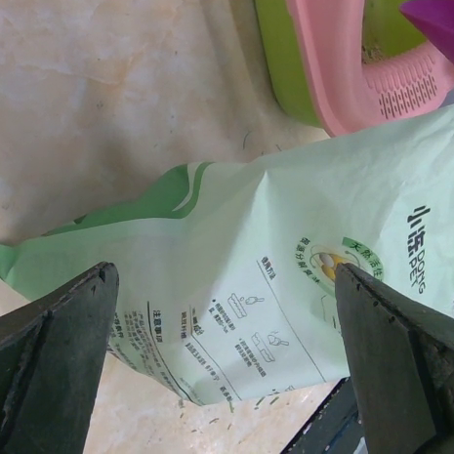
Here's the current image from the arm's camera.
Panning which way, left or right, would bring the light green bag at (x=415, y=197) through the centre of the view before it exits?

Right.

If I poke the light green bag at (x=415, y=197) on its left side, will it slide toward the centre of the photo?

No.

